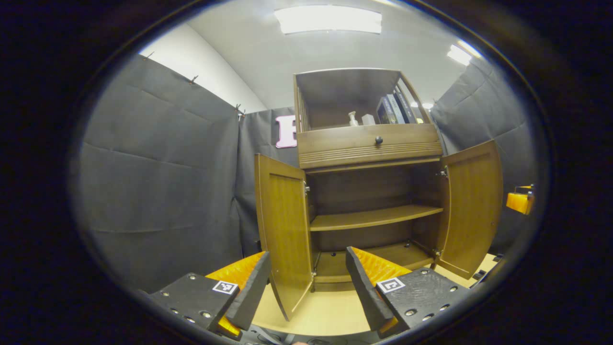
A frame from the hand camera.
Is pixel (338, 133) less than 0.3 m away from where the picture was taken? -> yes
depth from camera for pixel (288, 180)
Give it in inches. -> 3.2
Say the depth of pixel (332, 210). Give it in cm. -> 18.1
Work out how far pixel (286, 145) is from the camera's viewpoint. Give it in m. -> 0.246
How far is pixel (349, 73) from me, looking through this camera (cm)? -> 13.7
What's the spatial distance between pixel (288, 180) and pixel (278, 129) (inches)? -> 8.0
